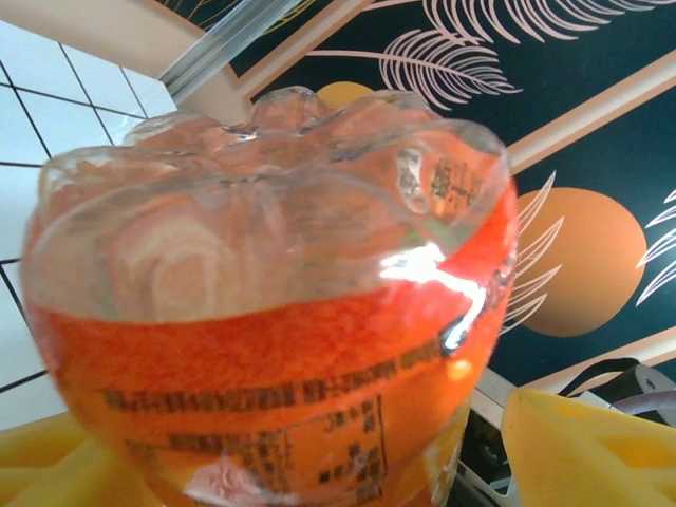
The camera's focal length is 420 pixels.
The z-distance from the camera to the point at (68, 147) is forty-seven centimetres.
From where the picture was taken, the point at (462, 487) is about twenty-one centimetres away.
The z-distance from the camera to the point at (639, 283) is sixty-one centimetres.
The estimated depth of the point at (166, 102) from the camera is seventy-one centimetres.
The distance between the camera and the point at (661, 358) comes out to sixty-two centimetres.
